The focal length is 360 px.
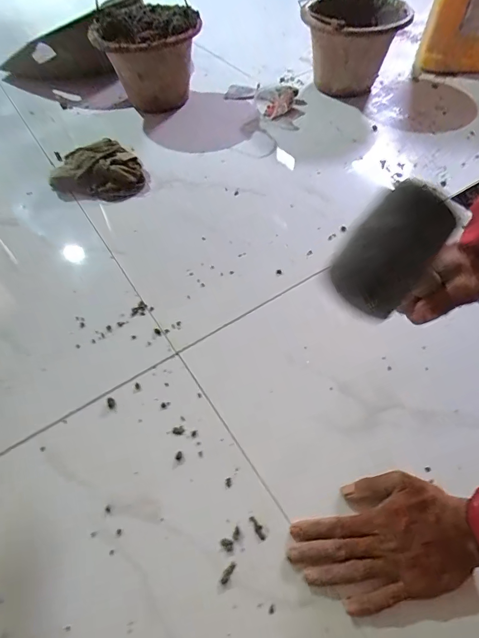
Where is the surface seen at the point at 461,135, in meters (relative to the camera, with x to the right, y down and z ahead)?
(0.508, -0.421, 0.830)

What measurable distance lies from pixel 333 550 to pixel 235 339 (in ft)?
0.936

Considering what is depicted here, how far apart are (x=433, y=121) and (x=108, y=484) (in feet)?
3.311

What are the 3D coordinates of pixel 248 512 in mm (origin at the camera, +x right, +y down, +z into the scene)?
(10, 217, 407)

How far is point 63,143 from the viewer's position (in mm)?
1060

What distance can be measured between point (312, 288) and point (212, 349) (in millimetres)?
193

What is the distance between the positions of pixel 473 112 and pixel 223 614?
108.7cm

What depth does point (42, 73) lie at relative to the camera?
105.1cm

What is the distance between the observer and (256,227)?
68.2 centimetres

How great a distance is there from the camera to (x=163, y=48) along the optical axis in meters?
0.798

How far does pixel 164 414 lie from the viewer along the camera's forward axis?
1.562 ft

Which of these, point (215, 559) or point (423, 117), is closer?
point (215, 559)

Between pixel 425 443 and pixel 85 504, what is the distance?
1.344 ft

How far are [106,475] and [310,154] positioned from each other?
74.1 centimetres

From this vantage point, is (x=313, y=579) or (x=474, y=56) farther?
(x=474, y=56)

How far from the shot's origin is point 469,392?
1.559 ft

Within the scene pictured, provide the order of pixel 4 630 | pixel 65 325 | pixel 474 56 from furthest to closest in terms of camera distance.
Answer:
pixel 474 56, pixel 65 325, pixel 4 630

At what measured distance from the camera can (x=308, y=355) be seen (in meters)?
0.522

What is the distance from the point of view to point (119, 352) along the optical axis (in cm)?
53.7

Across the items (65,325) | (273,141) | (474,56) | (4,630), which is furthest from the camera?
(474,56)

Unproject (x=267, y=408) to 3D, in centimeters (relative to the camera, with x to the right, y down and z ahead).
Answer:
(3.6, 11.7, 47.4)

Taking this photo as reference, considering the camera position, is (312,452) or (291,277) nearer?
(312,452)

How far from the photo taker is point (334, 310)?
559 millimetres
